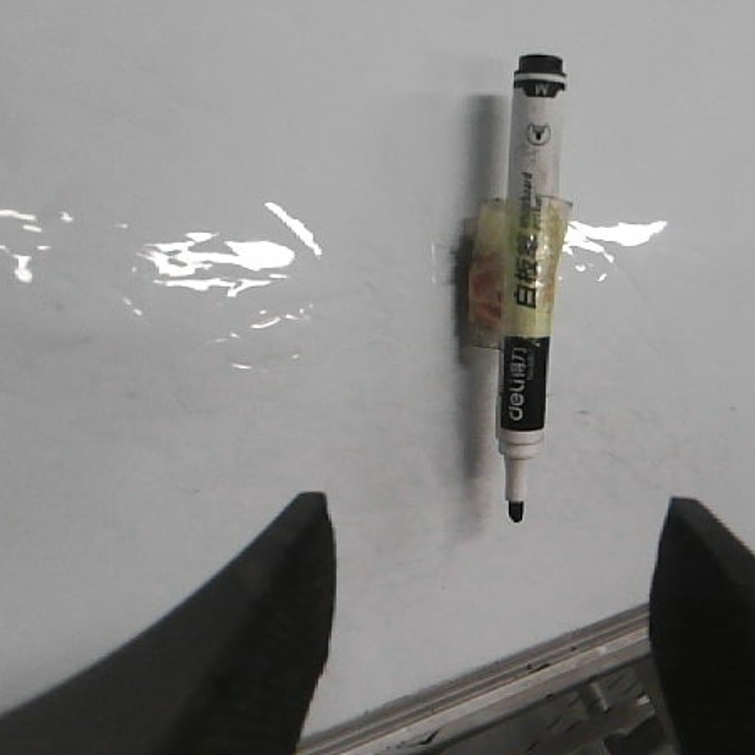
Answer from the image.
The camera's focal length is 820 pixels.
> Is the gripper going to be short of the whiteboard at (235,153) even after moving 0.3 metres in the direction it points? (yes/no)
No.
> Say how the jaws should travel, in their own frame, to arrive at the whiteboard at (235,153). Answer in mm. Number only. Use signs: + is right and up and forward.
(-66, 38, 115)
